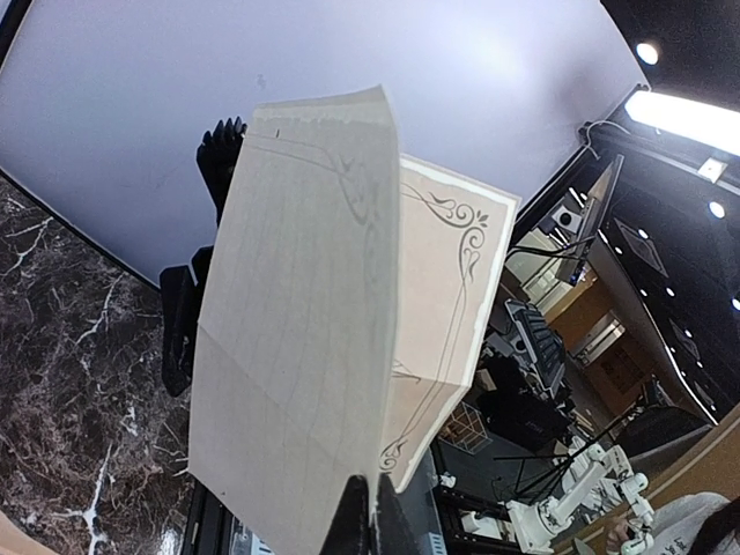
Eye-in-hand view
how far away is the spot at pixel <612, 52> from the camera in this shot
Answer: 556 mm
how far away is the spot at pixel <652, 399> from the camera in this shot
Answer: 2143 mm
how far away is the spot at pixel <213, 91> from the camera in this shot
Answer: 562 mm
